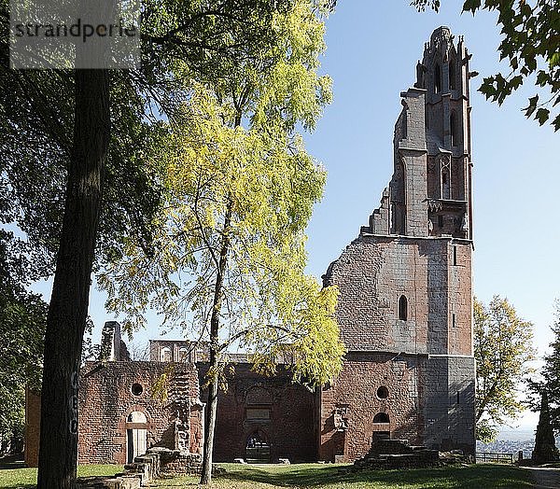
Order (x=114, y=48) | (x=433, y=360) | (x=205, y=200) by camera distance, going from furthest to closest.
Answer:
(x=433, y=360), (x=205, y=200), (x=114, y=48)

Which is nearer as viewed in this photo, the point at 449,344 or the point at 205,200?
the point at 205,200

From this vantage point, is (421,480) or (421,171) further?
(421,171)

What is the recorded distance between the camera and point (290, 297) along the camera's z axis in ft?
58.1

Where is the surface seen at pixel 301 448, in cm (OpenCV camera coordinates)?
(103, 953, 3269)

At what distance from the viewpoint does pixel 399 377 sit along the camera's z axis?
31156 millimetres

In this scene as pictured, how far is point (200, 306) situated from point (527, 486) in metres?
9.08

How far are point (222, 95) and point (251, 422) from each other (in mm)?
19422

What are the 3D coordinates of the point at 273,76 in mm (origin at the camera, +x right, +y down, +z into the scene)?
(-183, -4408, 18297)

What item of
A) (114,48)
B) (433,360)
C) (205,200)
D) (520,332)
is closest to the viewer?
(114,48)

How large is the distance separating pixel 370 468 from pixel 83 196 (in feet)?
59.8

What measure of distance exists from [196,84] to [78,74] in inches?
253

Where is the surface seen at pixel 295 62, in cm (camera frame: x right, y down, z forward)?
(42, -497, 1906)

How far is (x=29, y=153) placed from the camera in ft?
37.8

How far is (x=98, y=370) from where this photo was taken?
2816 cm

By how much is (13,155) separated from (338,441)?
22.2m

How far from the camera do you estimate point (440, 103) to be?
34.4m

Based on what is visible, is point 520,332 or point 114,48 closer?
point 114,48

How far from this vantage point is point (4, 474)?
2070cm

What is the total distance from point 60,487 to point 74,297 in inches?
75.8

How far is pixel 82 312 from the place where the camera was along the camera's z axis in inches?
297

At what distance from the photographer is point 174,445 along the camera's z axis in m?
26.8

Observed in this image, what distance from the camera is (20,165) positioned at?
37.5 feet
